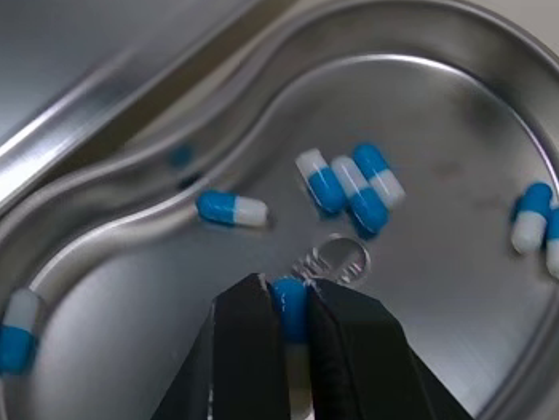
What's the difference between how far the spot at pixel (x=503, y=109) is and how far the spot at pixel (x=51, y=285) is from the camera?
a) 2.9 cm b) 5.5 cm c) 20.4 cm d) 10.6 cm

a) 2.9 cm

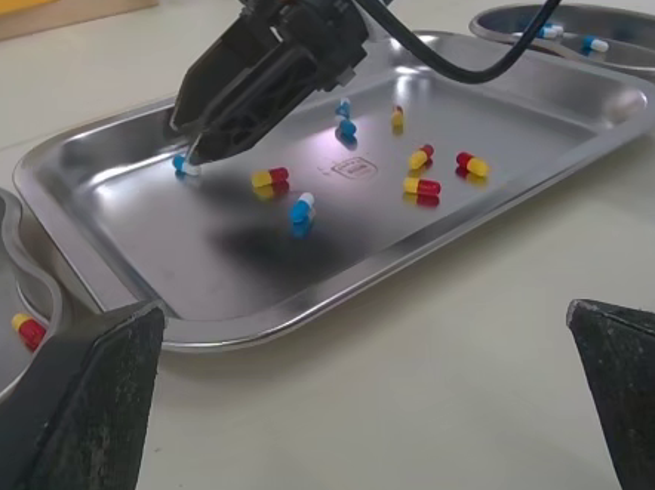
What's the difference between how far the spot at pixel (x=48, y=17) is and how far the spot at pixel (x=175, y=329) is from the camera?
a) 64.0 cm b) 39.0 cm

b) 39.0 cm

